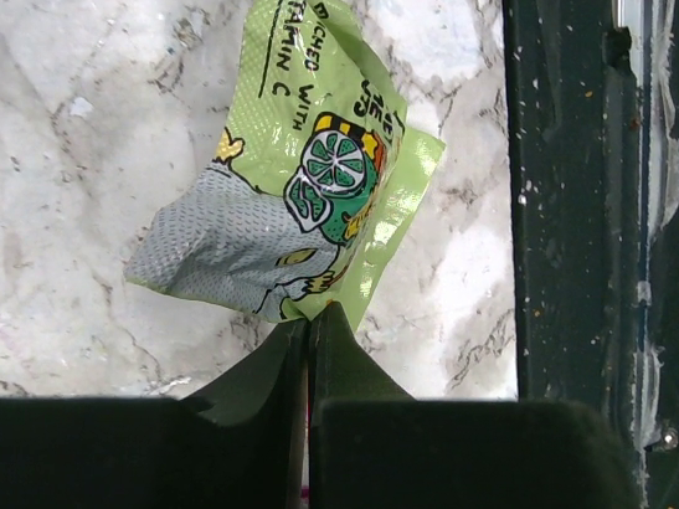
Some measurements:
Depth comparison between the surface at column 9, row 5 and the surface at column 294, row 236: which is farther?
The surface at column 9, row 5.
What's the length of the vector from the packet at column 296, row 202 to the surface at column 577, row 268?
156 millimetres.
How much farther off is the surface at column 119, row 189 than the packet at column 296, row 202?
52 millimetres.
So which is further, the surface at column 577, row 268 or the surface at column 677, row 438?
The surface at column 677, row 438.
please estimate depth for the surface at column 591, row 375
227 millimetres.
